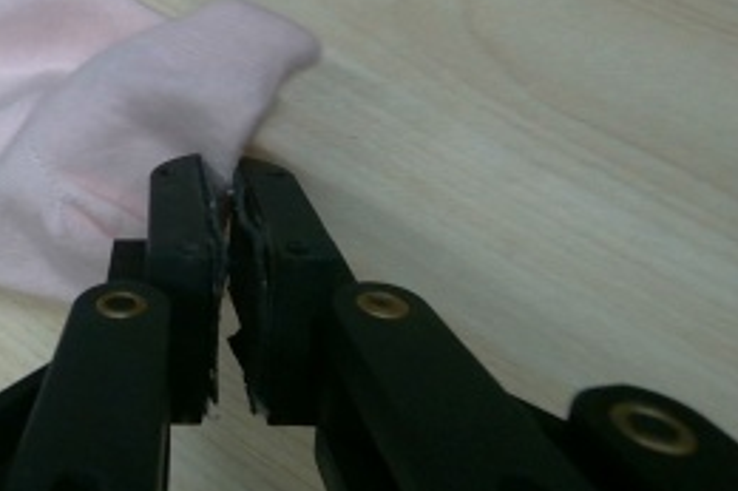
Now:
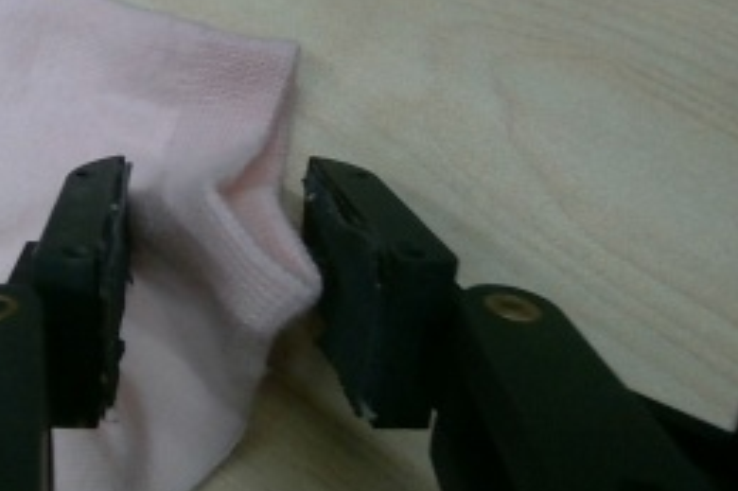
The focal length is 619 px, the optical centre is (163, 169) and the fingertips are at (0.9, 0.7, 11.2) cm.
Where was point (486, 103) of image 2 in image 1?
[447, 2]
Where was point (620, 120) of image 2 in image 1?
[557, 8]
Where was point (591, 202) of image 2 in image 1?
[535, 73]
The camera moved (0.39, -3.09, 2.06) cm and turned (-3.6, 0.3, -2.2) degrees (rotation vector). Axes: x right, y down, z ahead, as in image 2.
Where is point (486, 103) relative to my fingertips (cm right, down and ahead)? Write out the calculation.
Match in image 1: (447, 2)
Lens distortion: small
With the camera's turn undone = (447, 2) rotated by (3.6, -0.3, 2.2) degrees = (455, -29)
Disparity in y = -29 - 103 = -132 px
Pixels from centre = -29 - 169 = -198 px
Depth = (focal length * move down - pixels from centre * move ahead) / disparity = (619 * (-3.09) - (-198) * 2.06) / (-132) = (-1912.71 - (-407.88)) / (-132) = -1504.83 / (-132) = 11.4 cm
Right of the camera = (x - centre x) * depth / focal length = (486 - 163) * 11.4 / 619 = 5.9 cm
Down from the camera = (y - centre y) * depth / focal length = (103 - 169) * 11.4 / 619 = -1.2 cm
From the fingertips = (right, down, depth) - fingertips = (5.9, -1.2, 11.4) - (0.9, 0.7, 11.2) = (5.0, -1.9, 0.2) cm
If I closed now, would that point be between the fingertips? no
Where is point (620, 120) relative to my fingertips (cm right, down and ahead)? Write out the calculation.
Match in image 1: (557, 8)
Lens distortion: small
With the camera's turn undone = (557, 8) rotated by (3.6, -0.3, 2.2) degrees = (566, -18)
Disparity in y = -18 - 120 = -138 px
Pixels from centre = -18 - 169 = -187 px
Depth = (focal length * move down - pixels from centre * move ahead) / disparity = (619 * (-3.09) - (-187) * 2.06) / (-138) = (-1912.71 - (-385.22)) / (-138) = -1527.49 / (-138) = 11.1 cm
Right of the camera = (x - centre x) * depth / focal length = (620 - 163) * 11.1 / 619 = 8.2 cm
Down from the camera = (y - centre y) * depth / focal length = (120 - 169) * 11.1 / 619 = -0.9 cm
From the fingertips = (right, down, depth) - fingertips = (8.2, -0.9, 11.1) - (0.9, 0.7, 11.2) = (7.3, -1.6, -0.1) cm
If I closed now, would that point be between the fingertips? no
